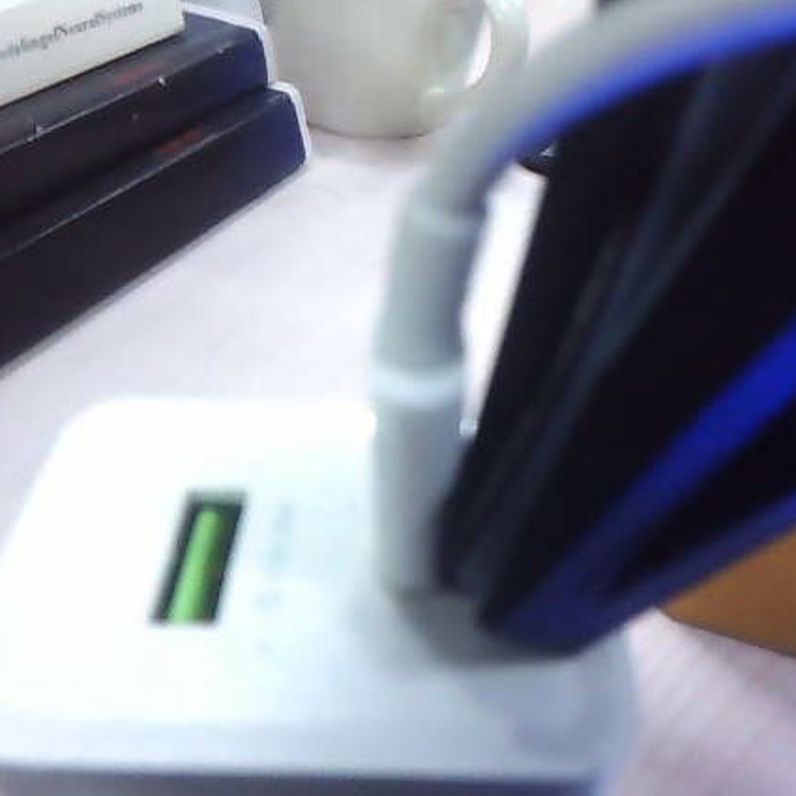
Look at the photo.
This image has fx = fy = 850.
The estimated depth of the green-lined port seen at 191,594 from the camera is 72mm.
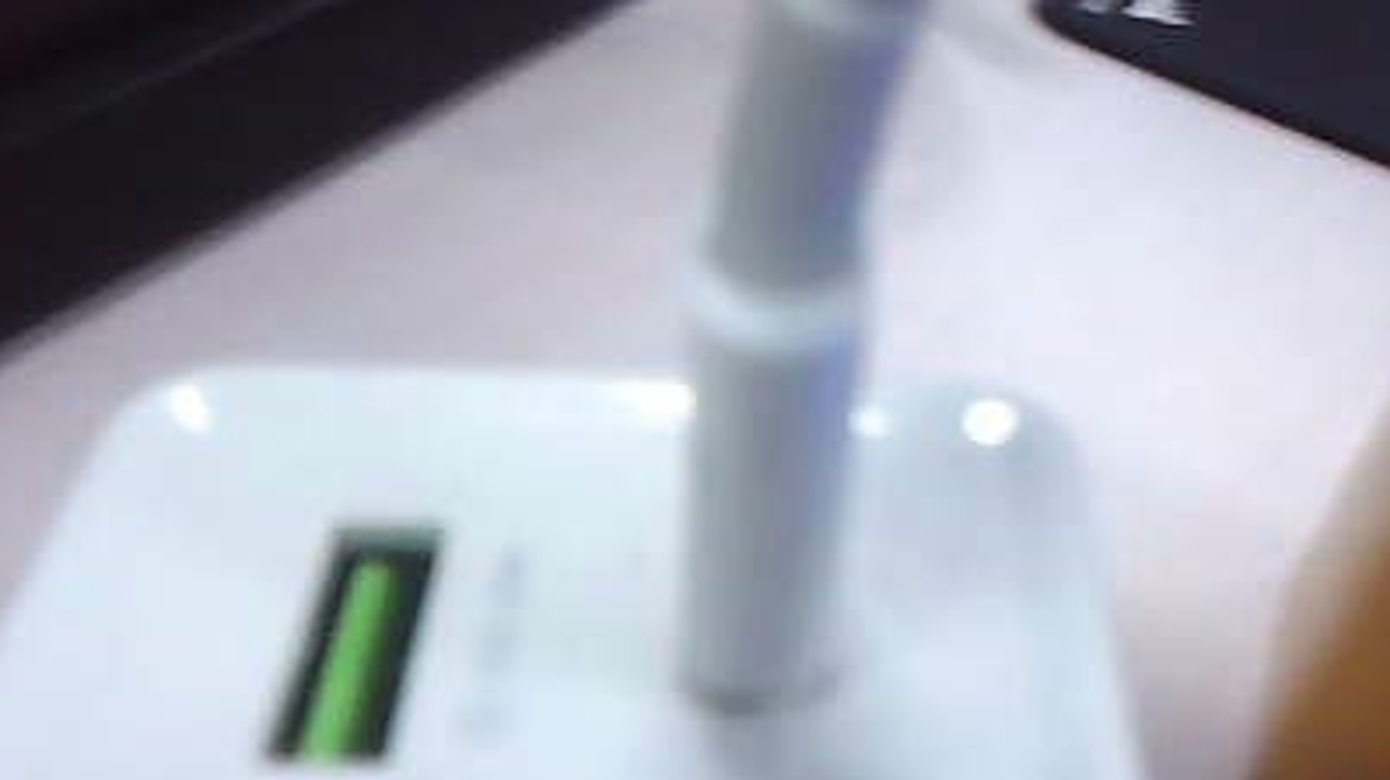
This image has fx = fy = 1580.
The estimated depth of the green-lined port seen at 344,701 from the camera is 71mm.
